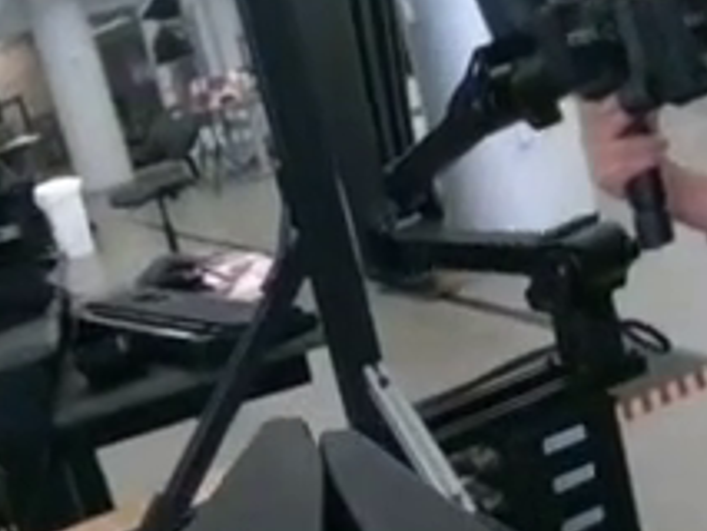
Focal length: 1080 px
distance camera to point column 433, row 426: 97.4 cm.
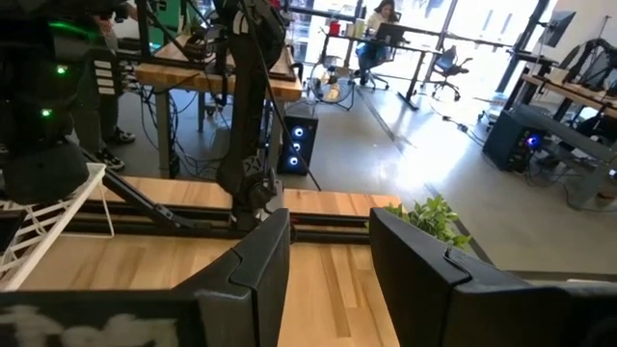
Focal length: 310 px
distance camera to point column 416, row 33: 419.3 cm.
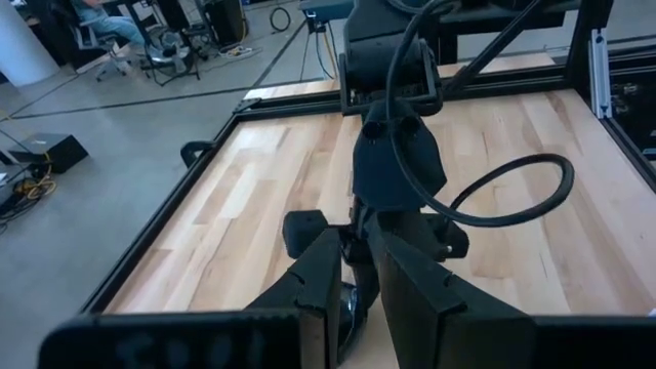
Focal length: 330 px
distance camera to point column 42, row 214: 236.3 cm.
